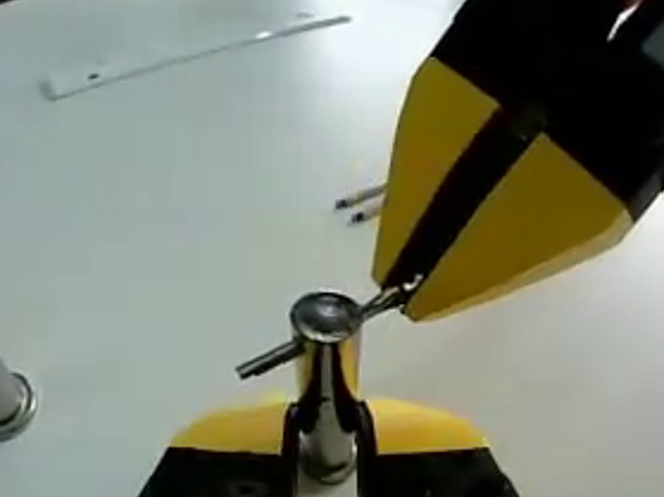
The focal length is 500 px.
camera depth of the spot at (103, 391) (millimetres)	149
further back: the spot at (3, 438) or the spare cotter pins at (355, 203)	spare cotter pins at (355, 203)
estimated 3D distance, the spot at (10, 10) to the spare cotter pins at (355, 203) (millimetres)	774
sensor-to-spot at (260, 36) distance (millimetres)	419
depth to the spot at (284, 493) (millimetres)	77
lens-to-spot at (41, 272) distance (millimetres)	190
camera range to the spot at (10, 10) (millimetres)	641
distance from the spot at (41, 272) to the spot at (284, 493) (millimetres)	164
